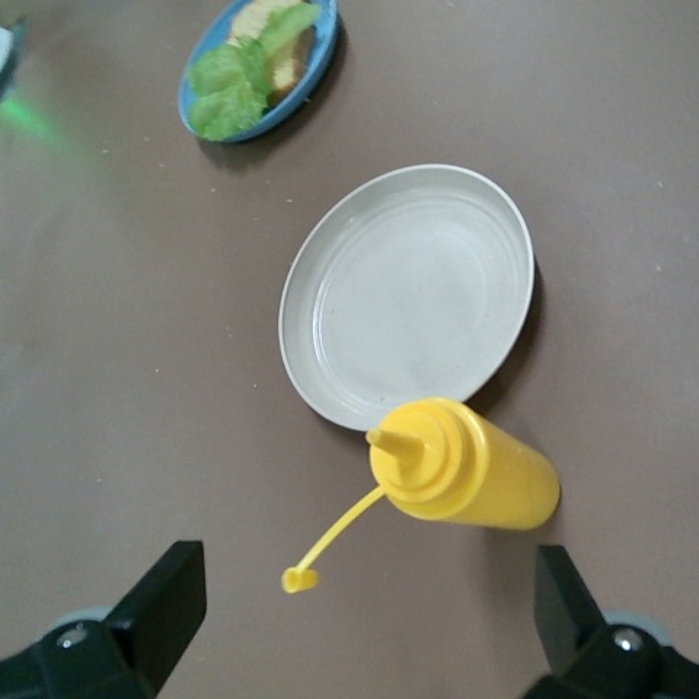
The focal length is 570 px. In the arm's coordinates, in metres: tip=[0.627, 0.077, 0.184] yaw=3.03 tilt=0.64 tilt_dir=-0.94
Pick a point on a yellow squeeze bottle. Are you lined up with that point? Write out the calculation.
Yellow squeeze bottle: pixel (443, 465)
Spot straight below the gripper: (537, 551)
Offset right in the picture ≈ 0.006 m, ignoring height (the point only appears left of the landing spot because of the viewpoint)
Offset up in the picture ≈ 0.031 m
Picture right, in the arm's axes = (cos(yaw), sin(yaw)) = (cos(3.03), sin(3.03)) = (-0.994, 0.111)
Picture up, in the arm's axes = (-sin(yaw), cos(yaw)) = (-0.111, -0.994)
Move = offset right × picture right + offset up × picture up = 0.006 × (-0.994, 0.111) + 0.031 × (-0.111, -0.994) = (-0.009, -0.030) m
New position = tip + move = (0.627, 0.077) + (-0.009, -0.030) = (0.618, 0.047) m
Distance to move = √((-0.009)² + (-0.030)²) = 0.031 m
Lined up (within 0.02 m)? 0.031 ≥ 0.02, so no
